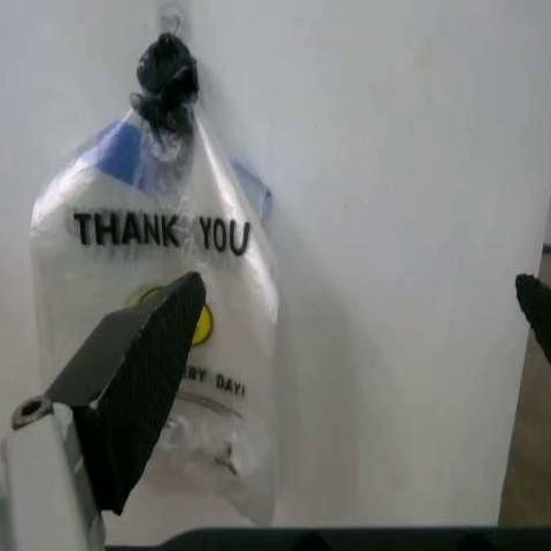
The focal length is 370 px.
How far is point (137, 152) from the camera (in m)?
0.453
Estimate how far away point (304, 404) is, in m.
0.559
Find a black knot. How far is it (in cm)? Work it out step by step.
Pixel: (168, 69)
Edge pixels: (138, 78), (197, 87)
Size in the image = sqrt((197 - 138)^2 + (87 - 78)^2) = 60 px
Real size: about 6.7 cm
Distance from the camera = focal length * real size / size in the image = 370 * 6.7 / 60 = 41.3 cm
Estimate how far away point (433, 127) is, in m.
0.487
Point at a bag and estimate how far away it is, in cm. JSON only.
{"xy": [147, 207], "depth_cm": 46.3}
